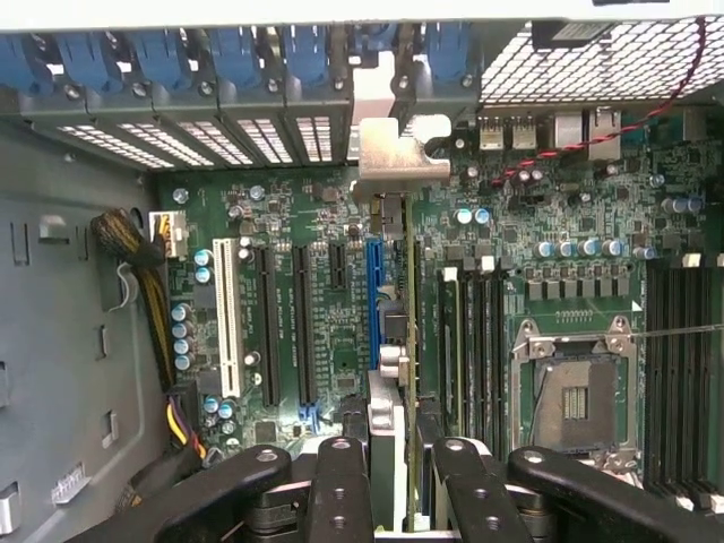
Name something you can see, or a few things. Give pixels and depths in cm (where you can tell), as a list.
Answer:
- motherboard (566, 226): 25.5 cm
- gpu (394, 339)

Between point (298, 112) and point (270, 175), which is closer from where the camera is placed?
point (298, 112)

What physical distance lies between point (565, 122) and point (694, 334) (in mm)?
152

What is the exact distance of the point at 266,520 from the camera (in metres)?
0.093

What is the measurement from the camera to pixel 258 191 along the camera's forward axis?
0.243 meters

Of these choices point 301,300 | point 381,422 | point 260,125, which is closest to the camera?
point 381,422

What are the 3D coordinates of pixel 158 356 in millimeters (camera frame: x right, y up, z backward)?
(-109, -43, -240)

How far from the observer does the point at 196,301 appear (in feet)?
0.797

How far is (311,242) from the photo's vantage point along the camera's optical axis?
0.815 ft

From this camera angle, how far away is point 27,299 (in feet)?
0.481

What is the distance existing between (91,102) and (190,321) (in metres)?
0.137

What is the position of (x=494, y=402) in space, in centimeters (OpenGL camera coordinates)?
(7.7, -7.2, -25.7)

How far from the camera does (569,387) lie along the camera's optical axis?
0.259m

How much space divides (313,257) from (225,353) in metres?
0.070

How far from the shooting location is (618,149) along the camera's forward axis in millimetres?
224

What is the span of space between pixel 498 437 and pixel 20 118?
0.867ft

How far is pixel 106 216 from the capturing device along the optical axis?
0.589 ft

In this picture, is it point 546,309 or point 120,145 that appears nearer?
point 120,145
